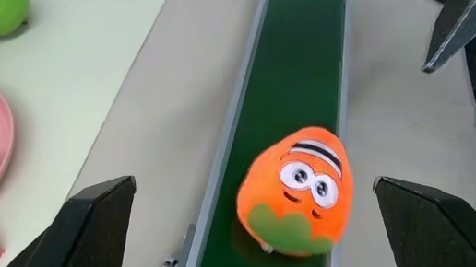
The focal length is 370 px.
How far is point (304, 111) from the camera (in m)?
0.29
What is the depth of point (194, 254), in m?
0.23
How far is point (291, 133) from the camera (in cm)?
28.0
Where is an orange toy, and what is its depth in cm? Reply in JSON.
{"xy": [295, 190], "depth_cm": 19.6}
